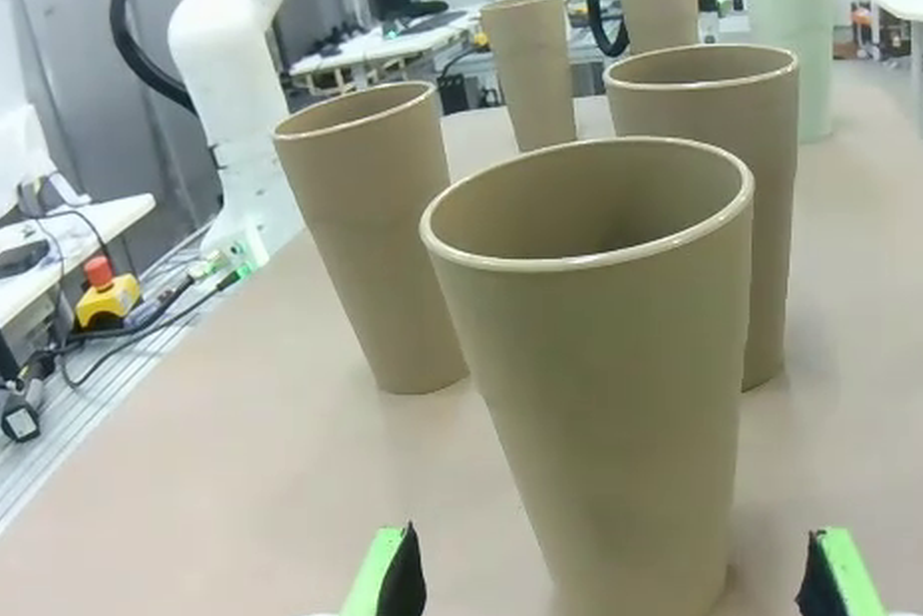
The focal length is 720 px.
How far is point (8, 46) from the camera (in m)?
1.050
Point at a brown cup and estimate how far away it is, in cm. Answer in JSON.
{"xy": [359, 154], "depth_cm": 31.5}
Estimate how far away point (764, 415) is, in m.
0.333
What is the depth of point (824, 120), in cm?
64.7
